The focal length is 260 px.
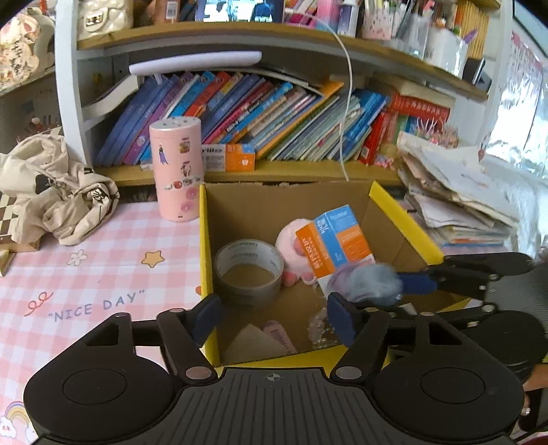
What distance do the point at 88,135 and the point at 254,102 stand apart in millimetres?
353

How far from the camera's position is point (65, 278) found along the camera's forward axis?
11.47 inches

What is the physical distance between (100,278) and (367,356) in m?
0.370

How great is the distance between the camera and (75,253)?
332 mm

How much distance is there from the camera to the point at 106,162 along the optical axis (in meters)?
0.468

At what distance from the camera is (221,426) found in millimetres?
42

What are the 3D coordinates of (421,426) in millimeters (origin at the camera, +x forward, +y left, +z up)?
(37, -31, -41)

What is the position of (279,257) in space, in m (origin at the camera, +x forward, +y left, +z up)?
(0.315, -0.005, -0.026)

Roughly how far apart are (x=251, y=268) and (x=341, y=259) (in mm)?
146

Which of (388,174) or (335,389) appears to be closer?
(335,389)

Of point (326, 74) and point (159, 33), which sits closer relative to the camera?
point (159, 33)

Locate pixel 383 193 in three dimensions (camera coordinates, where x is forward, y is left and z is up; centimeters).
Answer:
(32.3, -14.7, 5.8)

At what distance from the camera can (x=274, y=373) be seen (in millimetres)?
61

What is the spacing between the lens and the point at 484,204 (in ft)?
1.193

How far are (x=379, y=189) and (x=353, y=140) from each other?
281 millimetres

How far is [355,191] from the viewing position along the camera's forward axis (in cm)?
34.4

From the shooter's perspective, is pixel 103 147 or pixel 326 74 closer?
pixel 103 147

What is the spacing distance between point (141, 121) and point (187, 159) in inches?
7.99

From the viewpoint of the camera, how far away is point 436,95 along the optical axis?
49.3 cm

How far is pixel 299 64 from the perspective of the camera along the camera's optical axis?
1.631 ft

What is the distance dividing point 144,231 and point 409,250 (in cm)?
39.9

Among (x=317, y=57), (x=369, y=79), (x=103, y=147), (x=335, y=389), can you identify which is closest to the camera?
(x=335, y=389)

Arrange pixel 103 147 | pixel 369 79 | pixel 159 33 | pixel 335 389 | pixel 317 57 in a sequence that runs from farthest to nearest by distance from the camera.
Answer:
pixel 369 79
pixel 317 57
pixel 103 147
pixel 159 33
pixel 335 389
